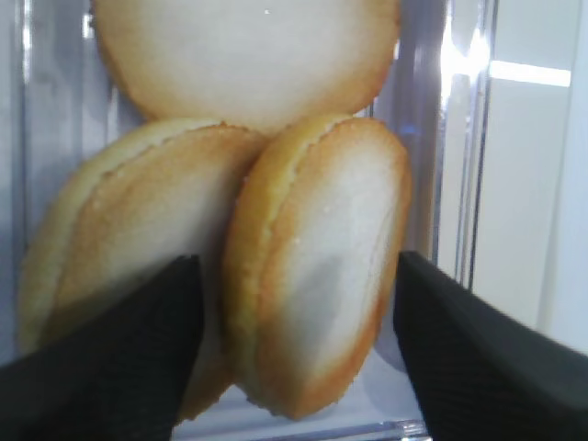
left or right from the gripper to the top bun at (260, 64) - left
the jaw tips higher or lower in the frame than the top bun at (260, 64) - lower
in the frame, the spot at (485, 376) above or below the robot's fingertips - below
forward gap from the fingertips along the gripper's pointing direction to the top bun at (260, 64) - 4.6 cm
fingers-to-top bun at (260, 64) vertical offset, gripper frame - 5.8 cm up
